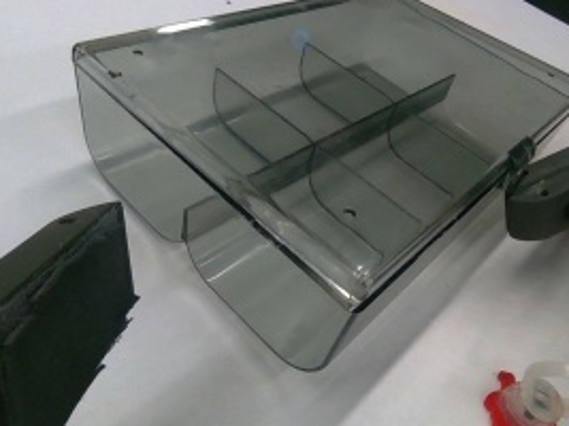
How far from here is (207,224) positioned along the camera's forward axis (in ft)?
0.453

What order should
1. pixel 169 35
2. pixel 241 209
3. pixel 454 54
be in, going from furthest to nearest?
pixel 454 54 → pixel 169 35 → pixel 241 209

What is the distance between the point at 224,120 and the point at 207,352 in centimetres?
11.0

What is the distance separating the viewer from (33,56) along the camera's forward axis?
0.219 metres

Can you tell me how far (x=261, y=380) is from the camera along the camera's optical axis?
0.462 ft

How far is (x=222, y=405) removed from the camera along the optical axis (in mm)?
133

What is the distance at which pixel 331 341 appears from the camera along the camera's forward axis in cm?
11.7

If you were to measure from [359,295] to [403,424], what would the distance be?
0.191ft

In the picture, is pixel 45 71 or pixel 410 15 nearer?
pixel 45 71

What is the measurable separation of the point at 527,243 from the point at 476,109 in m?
0.079

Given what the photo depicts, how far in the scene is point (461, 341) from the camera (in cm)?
16.6

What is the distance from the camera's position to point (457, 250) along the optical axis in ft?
0.646

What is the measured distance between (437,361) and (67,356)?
125 millimetres

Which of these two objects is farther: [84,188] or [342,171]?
[342,171]

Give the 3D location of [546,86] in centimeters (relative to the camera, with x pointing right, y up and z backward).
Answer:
(12.7, 6.1, -21.7)

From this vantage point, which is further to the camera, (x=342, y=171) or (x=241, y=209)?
(x=342, y=171)

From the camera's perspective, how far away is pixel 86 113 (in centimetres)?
16.1

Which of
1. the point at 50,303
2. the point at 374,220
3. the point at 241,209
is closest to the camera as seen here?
the point at 50,303

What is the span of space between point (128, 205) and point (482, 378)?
141mm

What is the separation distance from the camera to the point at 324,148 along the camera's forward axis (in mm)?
185

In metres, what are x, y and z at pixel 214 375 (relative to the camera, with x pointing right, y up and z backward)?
(-0.021, -0.048, -0.139)

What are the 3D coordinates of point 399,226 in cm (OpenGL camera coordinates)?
(5.0, -0.6, -19.7)

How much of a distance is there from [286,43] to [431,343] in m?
0.152
